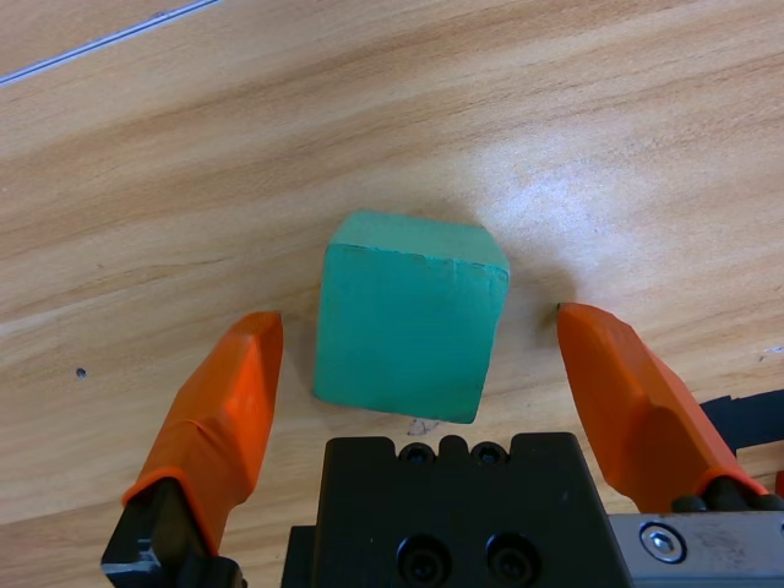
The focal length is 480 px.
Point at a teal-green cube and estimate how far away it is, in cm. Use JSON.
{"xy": [407, 316], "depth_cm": 10.8}
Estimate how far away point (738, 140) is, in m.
0.128
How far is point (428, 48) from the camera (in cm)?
12.5
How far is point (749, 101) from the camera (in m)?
0.124
